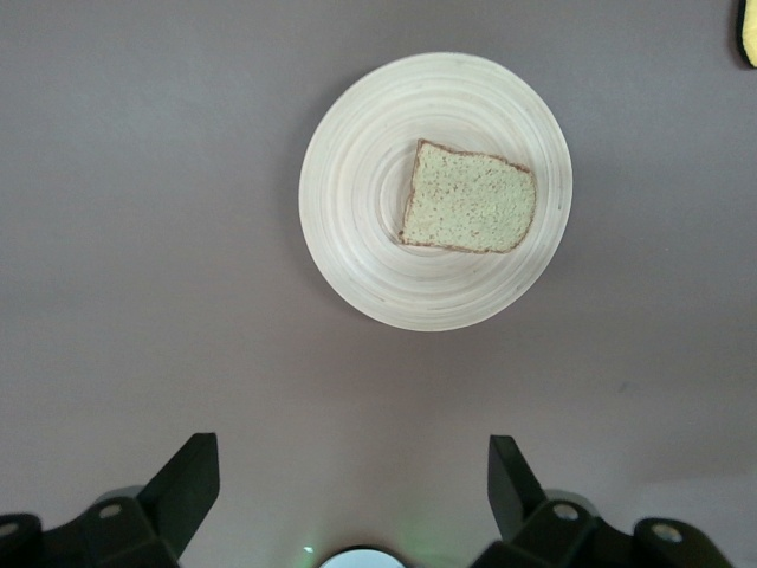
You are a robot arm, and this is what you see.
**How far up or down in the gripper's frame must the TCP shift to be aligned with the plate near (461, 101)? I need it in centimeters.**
Up: 23.3 cm

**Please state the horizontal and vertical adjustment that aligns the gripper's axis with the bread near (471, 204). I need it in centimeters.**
Right: 11.0 cm and up: 12.6 cm

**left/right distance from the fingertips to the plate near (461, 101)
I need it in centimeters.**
Right: 9.5 cm

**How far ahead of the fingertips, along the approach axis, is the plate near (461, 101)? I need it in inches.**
~13.6 in

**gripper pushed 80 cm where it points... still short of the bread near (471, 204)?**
No

